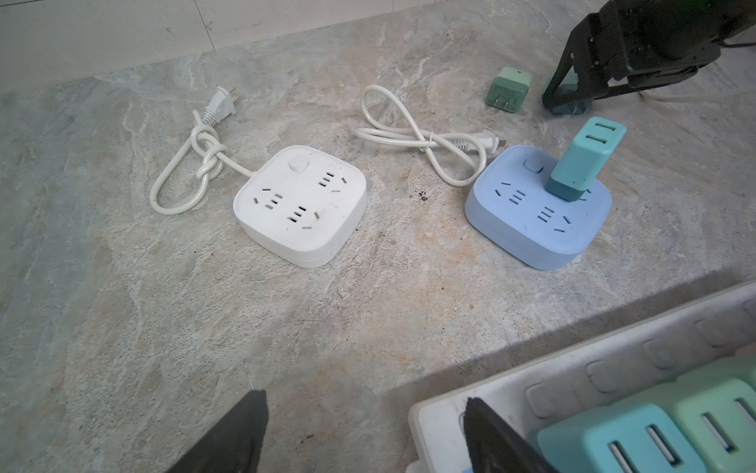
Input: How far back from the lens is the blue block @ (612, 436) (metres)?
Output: 0.104
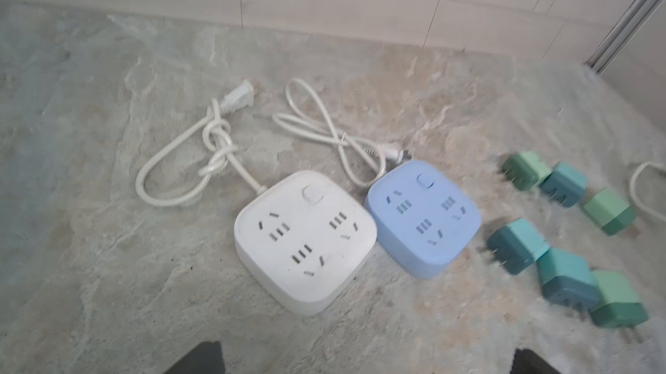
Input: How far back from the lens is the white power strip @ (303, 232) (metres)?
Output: 0.252
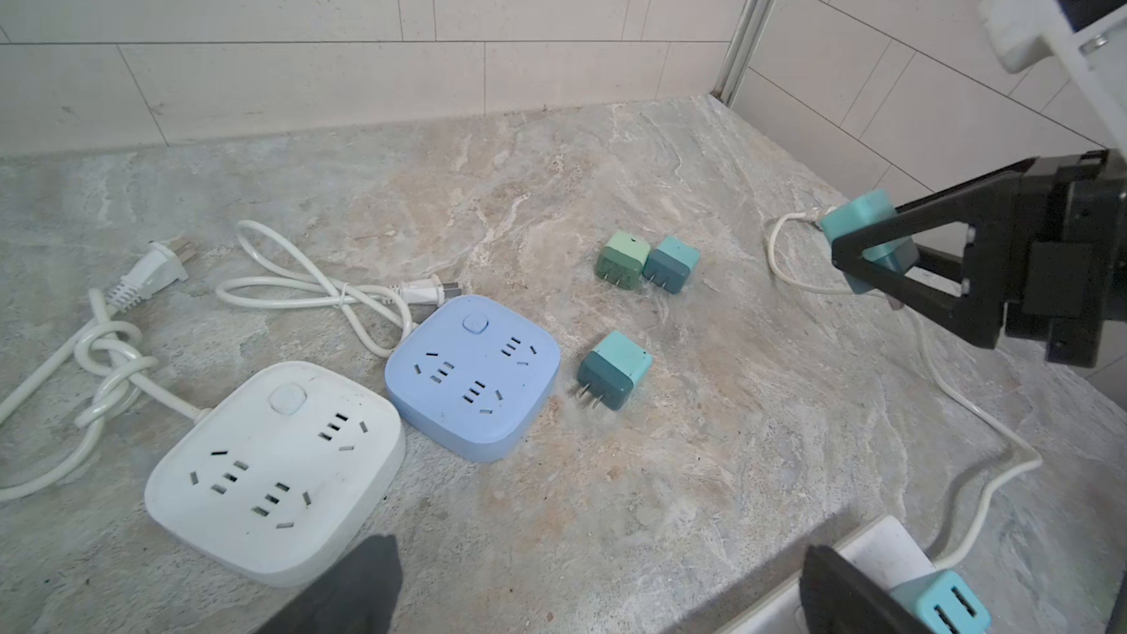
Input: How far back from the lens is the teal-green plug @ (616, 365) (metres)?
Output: 0.326
